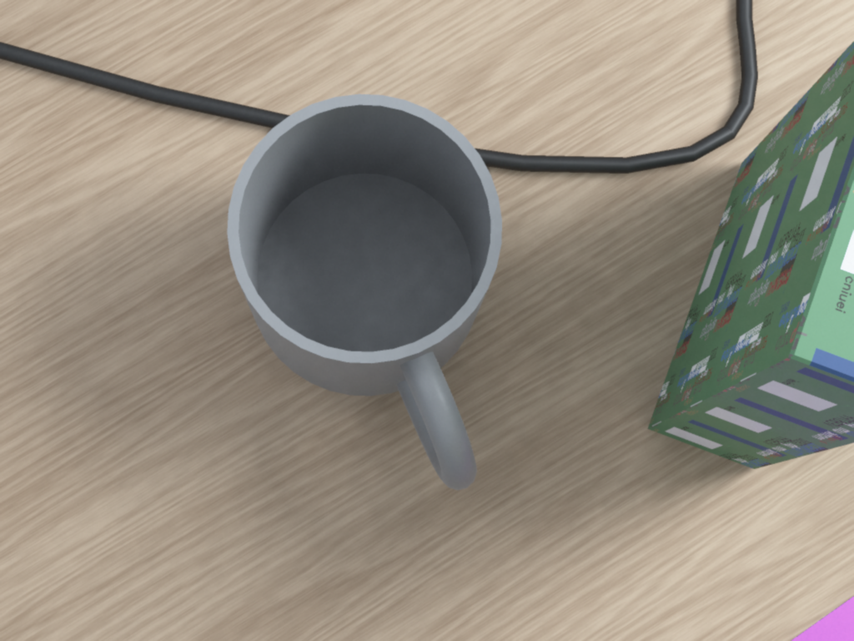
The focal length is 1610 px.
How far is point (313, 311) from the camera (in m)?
0.501
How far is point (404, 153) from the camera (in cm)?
47.6
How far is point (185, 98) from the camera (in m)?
0.509
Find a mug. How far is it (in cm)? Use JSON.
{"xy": [370, 255], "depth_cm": 50.5}
